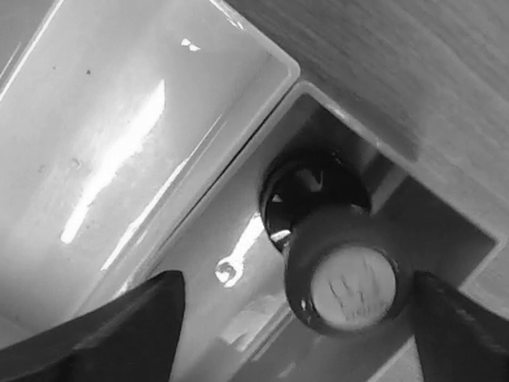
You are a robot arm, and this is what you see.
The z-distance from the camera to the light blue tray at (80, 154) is twenty centimetres.
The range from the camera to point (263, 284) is twenty-two centimetres.
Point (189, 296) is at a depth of twenty-two centimetres.
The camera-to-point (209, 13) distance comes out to eighteen centimetres.
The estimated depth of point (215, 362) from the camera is twenty-three centimetres.
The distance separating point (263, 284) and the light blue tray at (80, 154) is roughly nine centimetres.
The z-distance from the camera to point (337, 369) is sixteen centimetres.
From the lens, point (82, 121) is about nineteen centimetres away.
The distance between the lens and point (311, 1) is eighteen centimetres.
